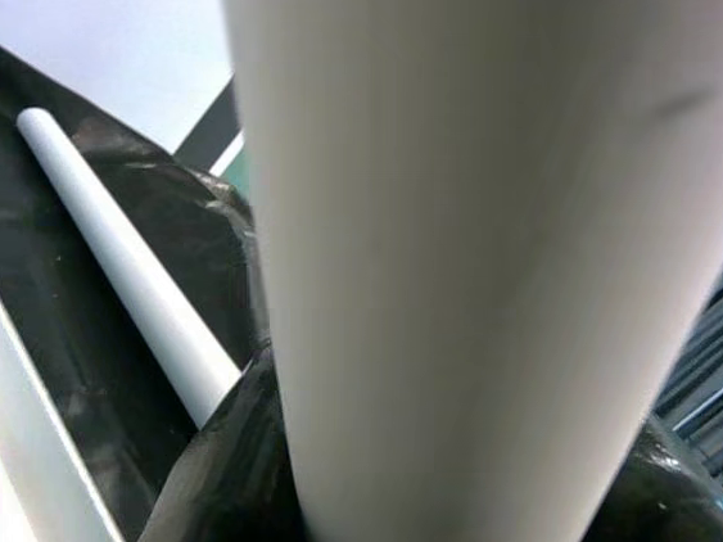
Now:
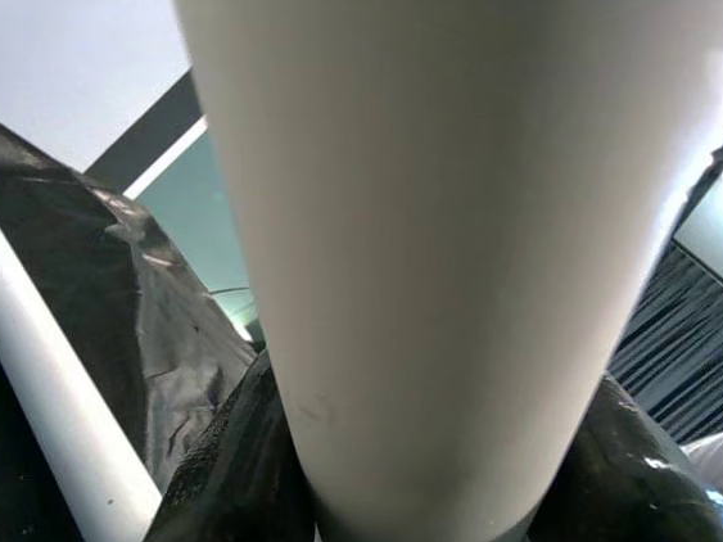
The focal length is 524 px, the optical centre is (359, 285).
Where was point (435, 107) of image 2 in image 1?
out of view
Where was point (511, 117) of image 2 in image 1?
out of view
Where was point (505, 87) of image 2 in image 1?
out of view
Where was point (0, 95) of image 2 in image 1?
[102, 90]
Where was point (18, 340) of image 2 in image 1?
[151, 306]
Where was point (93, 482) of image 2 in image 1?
hidden
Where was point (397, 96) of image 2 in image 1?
out of view
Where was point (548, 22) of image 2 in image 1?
out of view
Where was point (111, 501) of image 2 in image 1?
hidden
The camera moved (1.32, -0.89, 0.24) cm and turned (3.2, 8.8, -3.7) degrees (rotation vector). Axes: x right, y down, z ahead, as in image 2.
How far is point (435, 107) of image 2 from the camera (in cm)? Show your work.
Match in image 1: out of view, so can't triangulate
Depth by eye ≈ 3.7 cm
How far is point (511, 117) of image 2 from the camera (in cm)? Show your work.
Match in image 1: out of view, so can't triangulate
Depth by eye ≈ 3.7 cm
